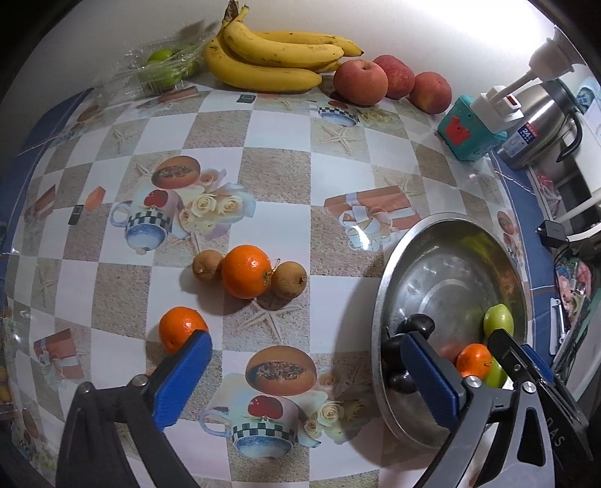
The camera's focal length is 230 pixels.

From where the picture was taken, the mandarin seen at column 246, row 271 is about 14 cm away.
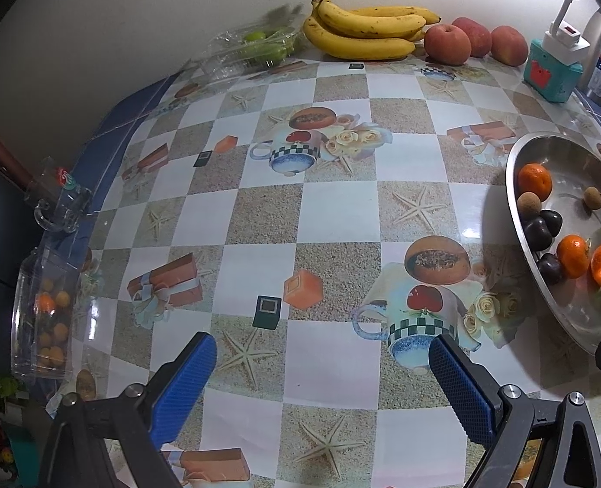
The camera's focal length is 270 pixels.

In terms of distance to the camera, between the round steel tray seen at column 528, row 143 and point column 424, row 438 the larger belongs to the round steel tray seen at column 528, row 143.
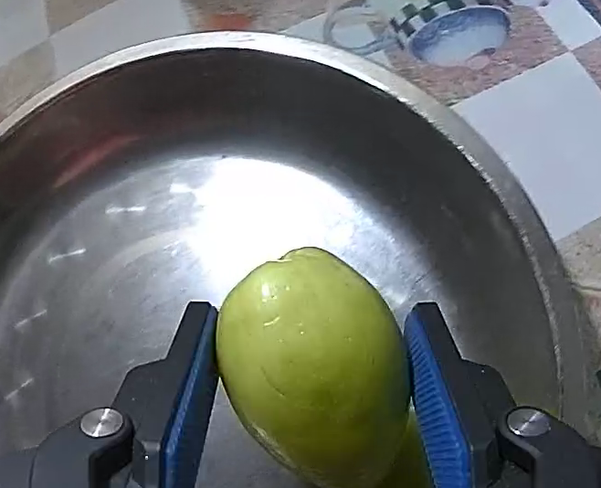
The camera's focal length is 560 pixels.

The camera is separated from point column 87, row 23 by 24 cm.
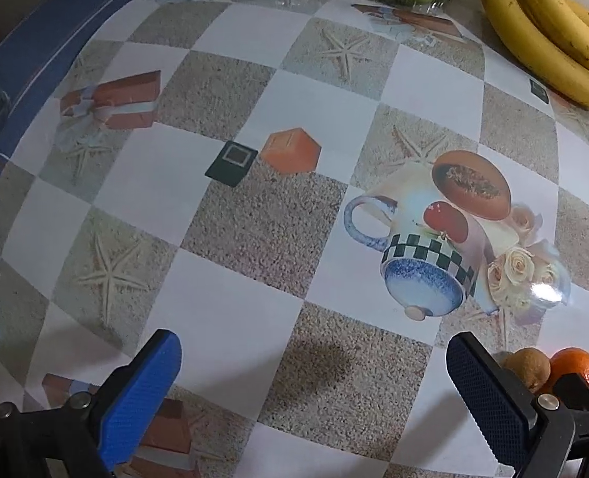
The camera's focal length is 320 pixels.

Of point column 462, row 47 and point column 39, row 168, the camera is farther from point column 462, row 47.
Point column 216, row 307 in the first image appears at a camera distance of 16 cm.
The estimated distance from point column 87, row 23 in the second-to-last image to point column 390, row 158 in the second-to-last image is 16 cm.
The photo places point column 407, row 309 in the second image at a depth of 17 cm.
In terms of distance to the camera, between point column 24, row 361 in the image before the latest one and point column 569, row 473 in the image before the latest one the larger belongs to point column 24, row 361 in the image before the latest one.
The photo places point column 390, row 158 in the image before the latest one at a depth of 17 cm.
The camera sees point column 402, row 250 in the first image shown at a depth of 17 cm.
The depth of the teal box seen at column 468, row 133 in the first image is 22 cm.
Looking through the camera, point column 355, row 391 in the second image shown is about 16 cm away.
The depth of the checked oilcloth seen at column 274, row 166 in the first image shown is 20 cm.
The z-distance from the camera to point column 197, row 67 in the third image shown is 19 cm.
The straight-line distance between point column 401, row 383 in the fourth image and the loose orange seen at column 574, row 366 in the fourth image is 9 cm.
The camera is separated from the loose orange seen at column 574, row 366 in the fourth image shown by 10 cm.
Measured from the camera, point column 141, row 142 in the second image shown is 35 cm away.
